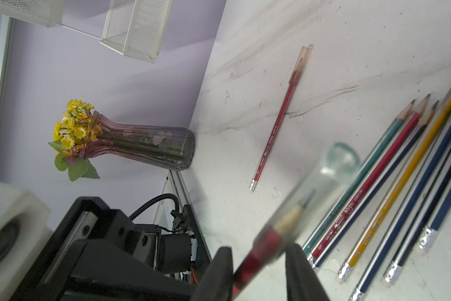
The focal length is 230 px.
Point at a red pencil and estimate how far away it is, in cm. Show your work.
Position in the image: (306, 49)
Opposite edges: (251, 190), (307, 46)
Apparent size = √((307 − 251)² + (190 − 46)²) = 155 px
True size ≈ 20.0 cm
Depth = focal length × true size / apparent size = 230 × 20.0 / 155 = 29.7 cm
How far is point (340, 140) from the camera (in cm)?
22.8
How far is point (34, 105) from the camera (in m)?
0.500
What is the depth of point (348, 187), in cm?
20.6
